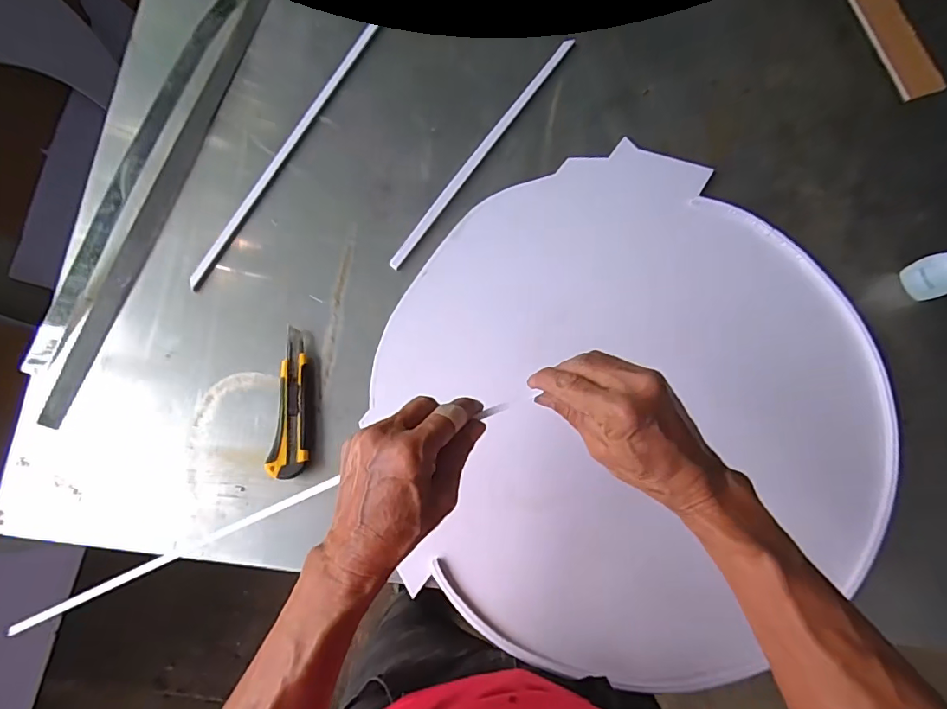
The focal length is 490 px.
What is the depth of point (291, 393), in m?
0.54
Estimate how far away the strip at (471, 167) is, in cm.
62.0
